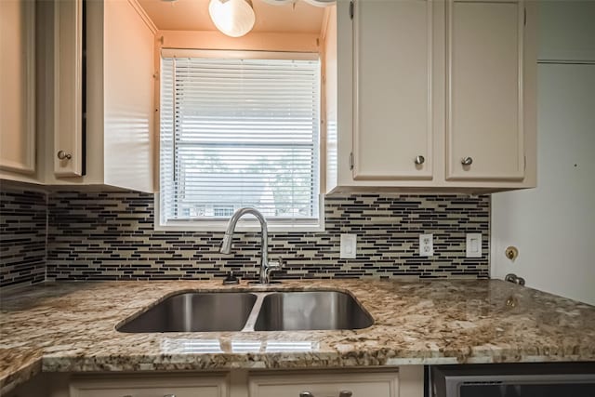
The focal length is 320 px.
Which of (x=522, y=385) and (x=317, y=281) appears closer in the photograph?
(x=522, y=385)

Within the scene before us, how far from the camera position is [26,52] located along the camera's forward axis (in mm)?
1097

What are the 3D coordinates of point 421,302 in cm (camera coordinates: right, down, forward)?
(47, 40, 120)

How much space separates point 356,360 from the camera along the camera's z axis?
2.56 feet

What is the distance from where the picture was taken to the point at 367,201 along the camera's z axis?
166cm

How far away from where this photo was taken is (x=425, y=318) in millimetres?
1019

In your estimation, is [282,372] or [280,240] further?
[280,240]

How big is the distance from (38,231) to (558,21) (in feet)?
9.65

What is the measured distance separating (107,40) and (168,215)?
82 cm

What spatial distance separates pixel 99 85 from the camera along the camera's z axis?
1.19 meters

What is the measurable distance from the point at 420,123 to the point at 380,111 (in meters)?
0.17

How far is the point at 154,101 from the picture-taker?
1.65m

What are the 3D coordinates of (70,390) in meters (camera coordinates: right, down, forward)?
(-0.58, 0.49, 0.81)

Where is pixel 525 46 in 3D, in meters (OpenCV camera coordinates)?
(0.95, -0.63, 1.32)

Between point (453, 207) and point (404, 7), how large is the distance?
3.24ft

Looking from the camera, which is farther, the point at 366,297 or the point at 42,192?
the point at 42,192

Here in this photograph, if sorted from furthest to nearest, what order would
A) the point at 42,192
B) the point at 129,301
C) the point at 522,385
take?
the point at 42,192 → the point at 129,301 → the point at 522,385

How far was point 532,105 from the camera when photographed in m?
1.32

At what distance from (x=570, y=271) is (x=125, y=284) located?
231 cm

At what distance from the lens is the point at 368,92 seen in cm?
129

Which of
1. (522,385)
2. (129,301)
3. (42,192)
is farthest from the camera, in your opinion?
(42,192)

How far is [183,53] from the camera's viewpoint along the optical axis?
1658 mm

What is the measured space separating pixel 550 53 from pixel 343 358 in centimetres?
198
